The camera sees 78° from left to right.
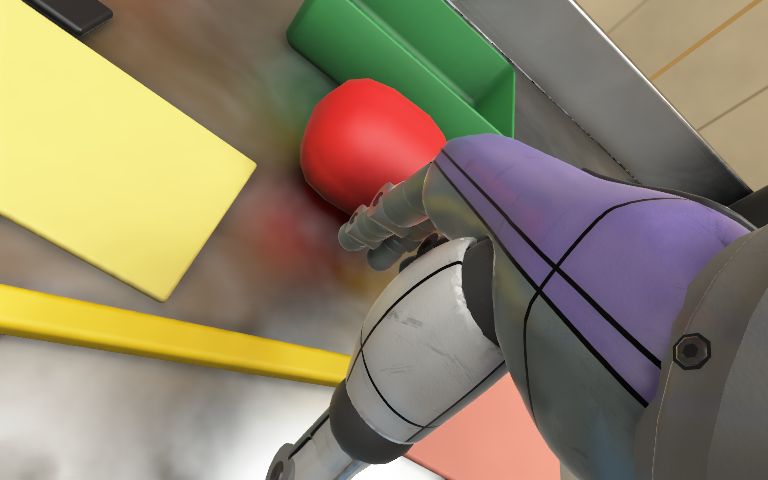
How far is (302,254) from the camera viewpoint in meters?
0.228

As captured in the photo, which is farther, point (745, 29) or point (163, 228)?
point (745, 29)

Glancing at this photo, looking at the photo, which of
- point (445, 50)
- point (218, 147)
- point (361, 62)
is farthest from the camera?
point (445, 50)

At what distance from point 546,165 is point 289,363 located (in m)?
0.127

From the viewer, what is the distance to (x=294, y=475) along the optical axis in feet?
0.402

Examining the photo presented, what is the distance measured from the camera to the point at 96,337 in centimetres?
14.9

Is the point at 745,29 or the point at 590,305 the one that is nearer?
the point at 590,305

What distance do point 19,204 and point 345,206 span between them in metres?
0.128

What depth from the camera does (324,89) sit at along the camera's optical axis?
0.307 metres

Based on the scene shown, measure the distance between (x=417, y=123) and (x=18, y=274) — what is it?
0.170 meters

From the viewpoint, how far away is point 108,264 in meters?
0.168

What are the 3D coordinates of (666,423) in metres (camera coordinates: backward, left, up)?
(-0.050, -0.029, -0.019)

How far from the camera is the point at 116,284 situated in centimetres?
17.0

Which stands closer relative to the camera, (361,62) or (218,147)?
(218,147)

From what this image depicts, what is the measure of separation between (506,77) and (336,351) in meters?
0.292

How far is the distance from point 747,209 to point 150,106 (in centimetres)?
64.2

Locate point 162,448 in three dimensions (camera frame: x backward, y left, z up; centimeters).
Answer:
(-15.3, 7.1, -6.7)

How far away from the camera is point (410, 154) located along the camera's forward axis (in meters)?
0.223

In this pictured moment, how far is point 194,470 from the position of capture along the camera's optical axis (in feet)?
0.511

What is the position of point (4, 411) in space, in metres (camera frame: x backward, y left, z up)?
(-0.134, 0.107, -0.048)

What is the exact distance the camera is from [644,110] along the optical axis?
0.571m

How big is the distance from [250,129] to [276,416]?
0.473 ft

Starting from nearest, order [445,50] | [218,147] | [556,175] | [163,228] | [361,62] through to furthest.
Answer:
[556,175]
[163,228]
[218,147]
[361,62]
[445,50]
